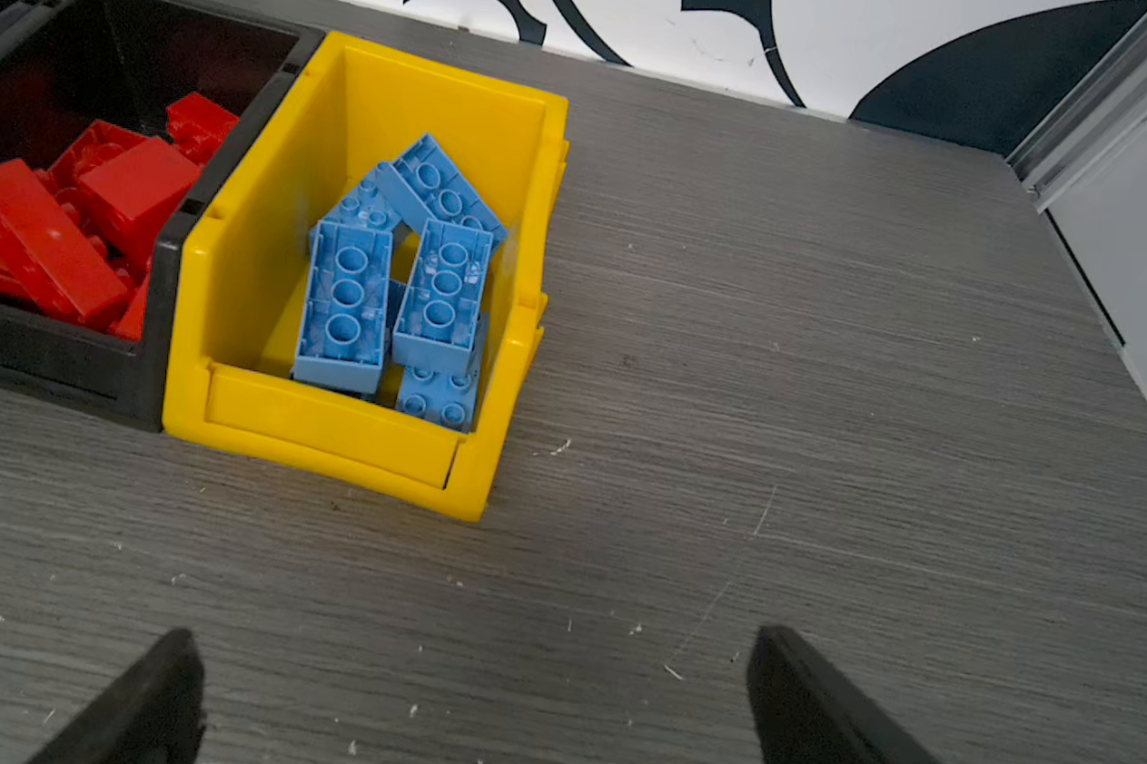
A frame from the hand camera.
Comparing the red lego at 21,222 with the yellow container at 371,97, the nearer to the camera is the red lego.
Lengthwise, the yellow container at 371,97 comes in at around 18 cm.
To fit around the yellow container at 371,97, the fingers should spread 12 cm.
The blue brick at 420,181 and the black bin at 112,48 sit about 17 cm from each other.
